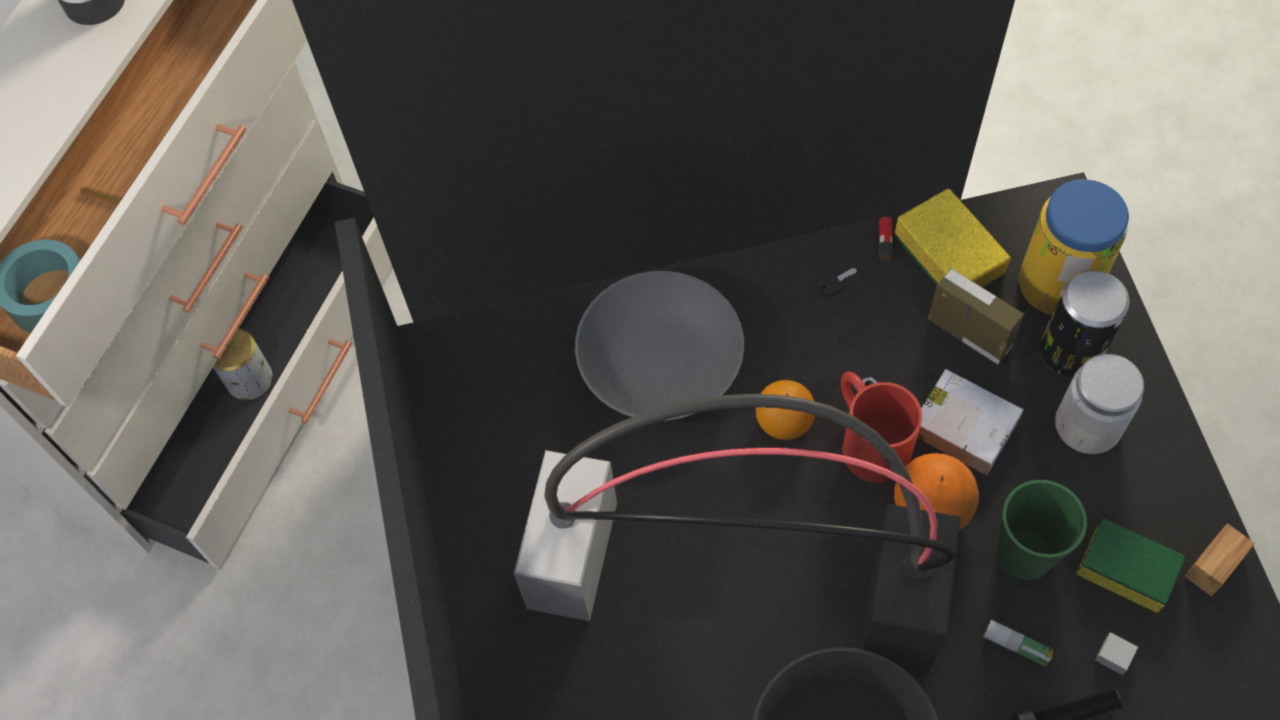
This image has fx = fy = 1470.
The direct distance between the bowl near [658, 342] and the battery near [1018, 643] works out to 0.49 m.
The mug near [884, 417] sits 1.54 m from the camera.
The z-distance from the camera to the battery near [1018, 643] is 1.42 m.
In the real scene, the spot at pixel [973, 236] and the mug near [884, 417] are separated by 0.23 m, point to point.
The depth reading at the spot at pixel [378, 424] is 1.35 m.
